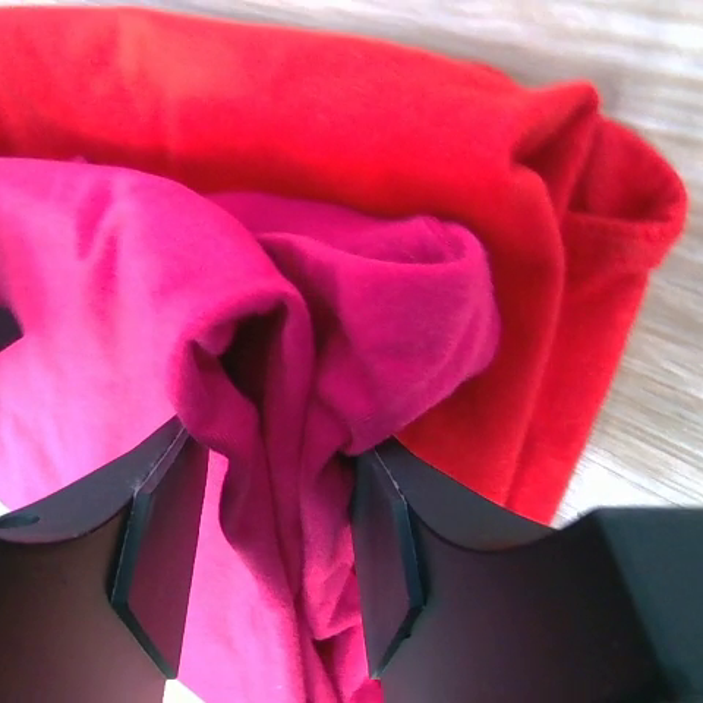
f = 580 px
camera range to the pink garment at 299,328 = 11.3 cm
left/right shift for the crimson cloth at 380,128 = 2.5 cm to the right
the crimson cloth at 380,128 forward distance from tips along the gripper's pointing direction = 4.0 cm
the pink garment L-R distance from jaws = 0.6 cm to the right
